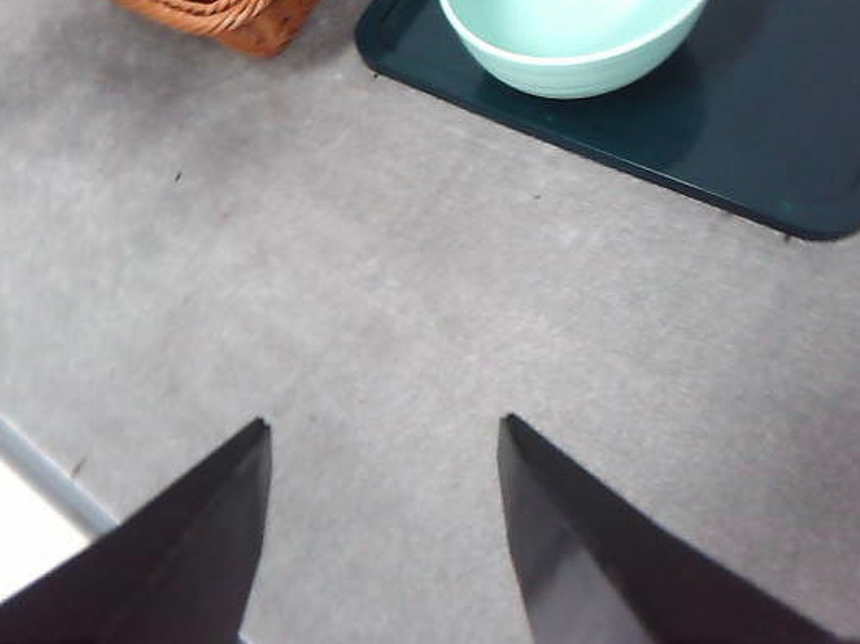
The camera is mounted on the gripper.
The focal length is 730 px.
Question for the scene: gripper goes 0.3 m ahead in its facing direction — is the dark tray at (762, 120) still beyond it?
No.
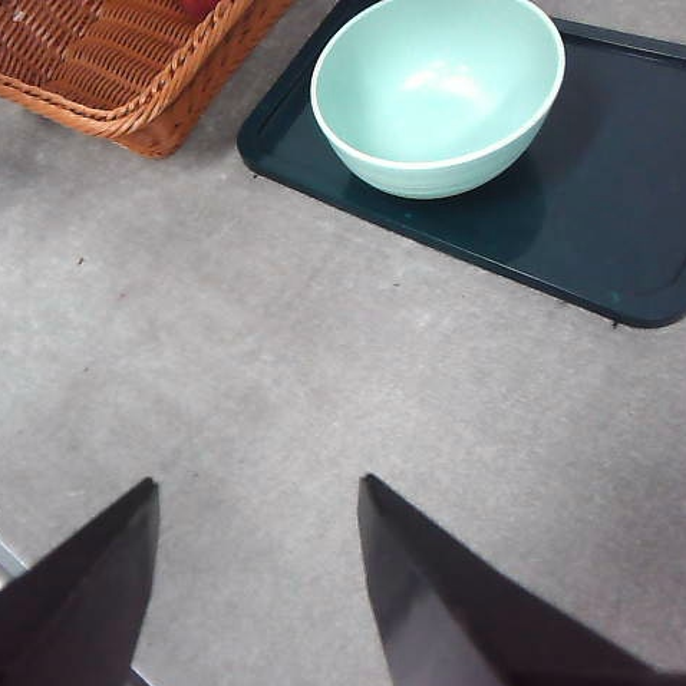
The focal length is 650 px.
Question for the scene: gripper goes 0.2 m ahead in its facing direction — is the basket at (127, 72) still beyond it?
Yes.
